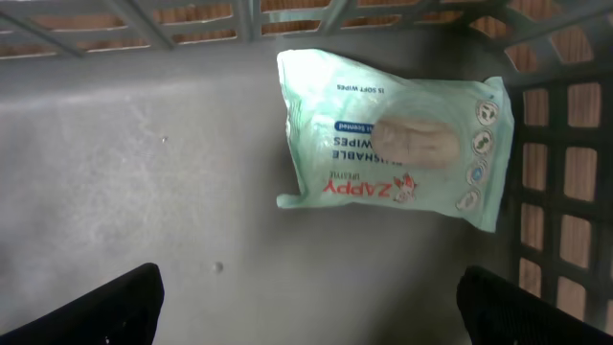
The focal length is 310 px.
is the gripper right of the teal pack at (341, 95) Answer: No
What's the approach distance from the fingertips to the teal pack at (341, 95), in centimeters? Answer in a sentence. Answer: Only counting the approach direction, the teal pack at (341, 95) is forward of the fingertip plane by 7.5 centimeters.
